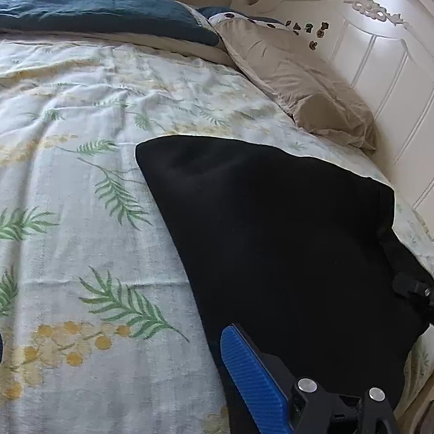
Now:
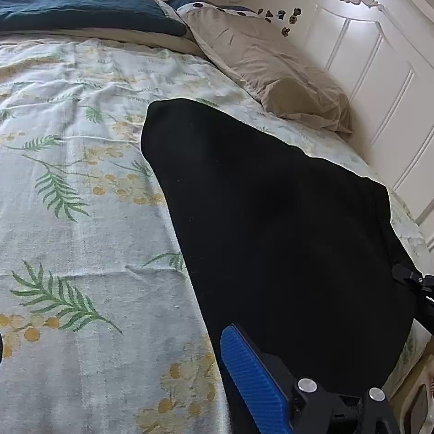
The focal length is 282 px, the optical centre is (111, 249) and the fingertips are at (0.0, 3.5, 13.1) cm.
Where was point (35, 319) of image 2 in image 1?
[106, 327]
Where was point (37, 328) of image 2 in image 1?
[108, 336]
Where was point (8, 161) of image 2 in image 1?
[63, 163]
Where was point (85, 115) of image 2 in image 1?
[134, 121]
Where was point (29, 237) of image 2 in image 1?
[95, 243]
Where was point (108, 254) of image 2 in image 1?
[172, 264]
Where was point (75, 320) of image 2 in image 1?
[145, 328]
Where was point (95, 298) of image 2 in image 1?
[164, 307]
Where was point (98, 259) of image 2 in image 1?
[163, 269]
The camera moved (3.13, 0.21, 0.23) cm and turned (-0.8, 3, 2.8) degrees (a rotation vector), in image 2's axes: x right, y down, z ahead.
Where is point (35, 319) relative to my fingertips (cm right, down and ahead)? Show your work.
Match in image 1: (106, 327)
Lens distortion: small
With the camera's turn undone = (106, 327) rotated by (0.8, -3, -2.8) degrees = (95, 323)
Shift in x = 95 - 35 = 60 px
Pixels from centre = 95 - 111 = -16 px
Depth = (focal length × move right - pixels from centre × move ahead) / shift = (282 × 3.13 - (-16) × 0.23) / 60 = (882.66 - (-3.68)) / 60 = 886.34 / 60 = 14.8 cm
Right of the camera ≈ -4.1 cm
Down from the camera ≈ 3.8 cm
Offset = (right, down, depth) - fingertips = (-4.1, 3.8, 14.8) - (0.0, 3.5, 13.1) = (-4.1, 0.3, 1.7) cm
If I closed now, would that point be between the fingertips? no
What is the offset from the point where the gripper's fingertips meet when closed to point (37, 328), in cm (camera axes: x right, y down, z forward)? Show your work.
Match in image 1: (108, 336)
Lens distortion: small
With the camera's turn undone = (108, 336) rotated by (0.8, -3, -2.8) degrees = (97, 332)
Shift in x = 97 - 37 = 60 px
Pixels from centre = 97 - 111 = -14 px
Depth = (focal length × move right - pixels from centre × move ahead) / shift = (282 × 3.13 - (-14) × 0.23) / 60 = (882.66 - (-3.22)) / 60 = 885.88 / 60 = 14.8 cm
Right of the camera ≈ -4.1 cm
Down from the camera ≈ 4.3 cm
Offset = (right, down, depth) - fingertips = (-4.1, 4.3, 14.8) - (0.0, 3.5, 13.1) = (-4.1, 0.8, 1.7) cm
If I closed now, would that point be between the fingertips? no
